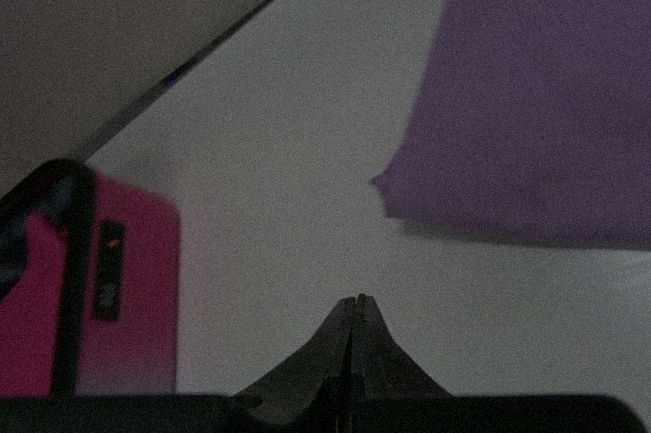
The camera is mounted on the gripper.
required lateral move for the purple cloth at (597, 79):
right
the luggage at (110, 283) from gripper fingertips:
38.7 cm
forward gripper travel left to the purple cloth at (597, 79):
16.4 cm
